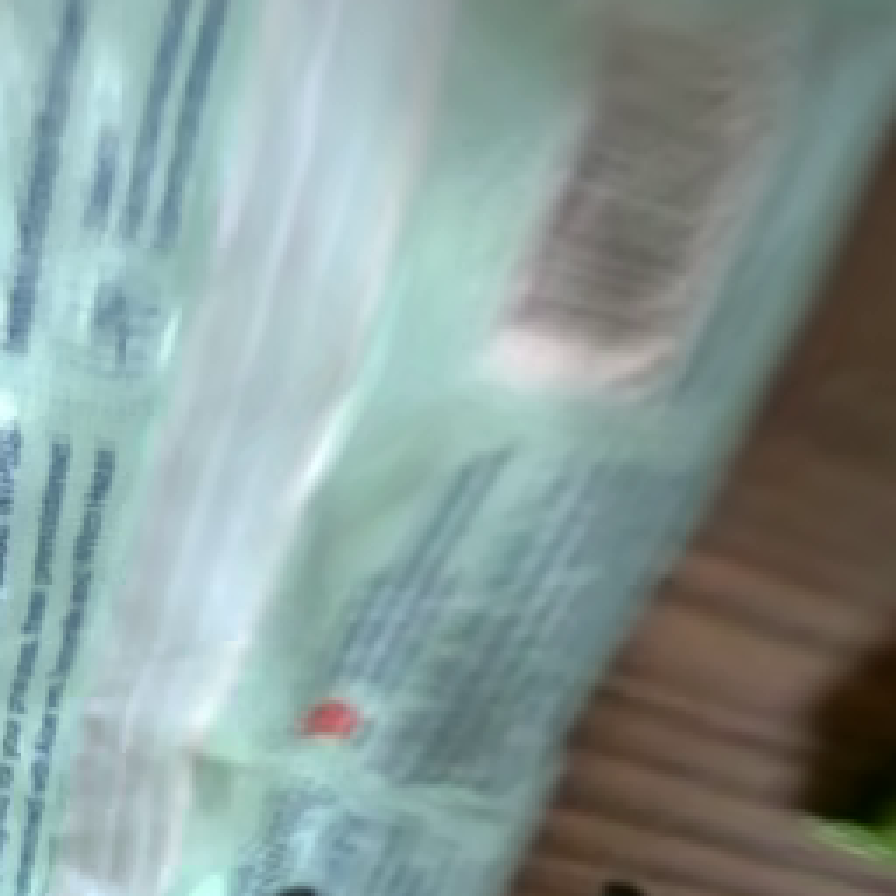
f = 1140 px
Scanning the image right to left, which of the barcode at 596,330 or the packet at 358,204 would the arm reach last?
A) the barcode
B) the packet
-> B
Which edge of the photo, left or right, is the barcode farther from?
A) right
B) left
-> B
